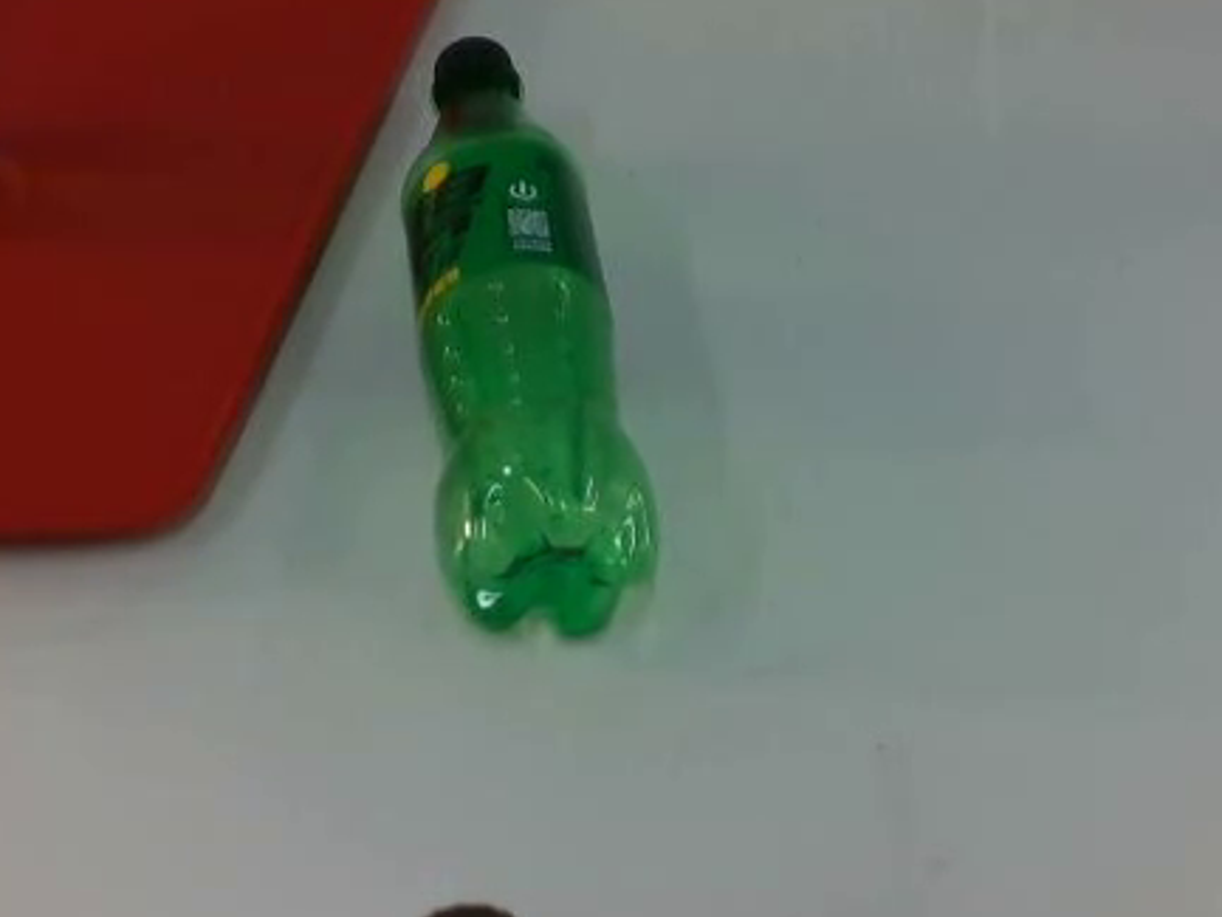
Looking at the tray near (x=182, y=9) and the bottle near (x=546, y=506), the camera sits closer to the bottle.
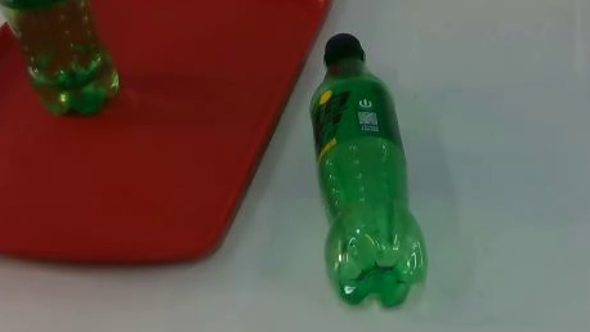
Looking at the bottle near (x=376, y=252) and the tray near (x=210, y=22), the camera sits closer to the bottle.
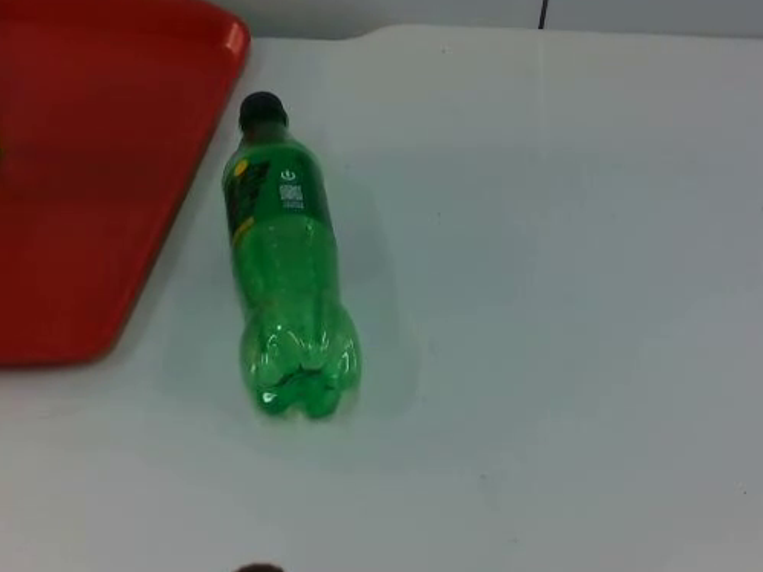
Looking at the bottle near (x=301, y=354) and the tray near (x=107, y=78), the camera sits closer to the bottle.
